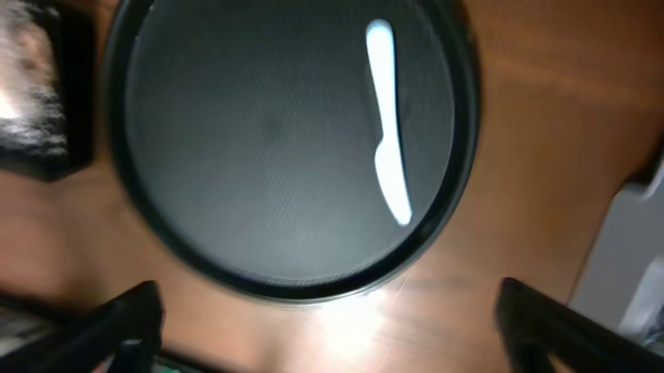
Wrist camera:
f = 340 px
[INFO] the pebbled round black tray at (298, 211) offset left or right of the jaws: Left 3 centimetres.
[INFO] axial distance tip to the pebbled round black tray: 23 centimetres.
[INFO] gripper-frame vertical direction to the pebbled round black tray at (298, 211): Down.
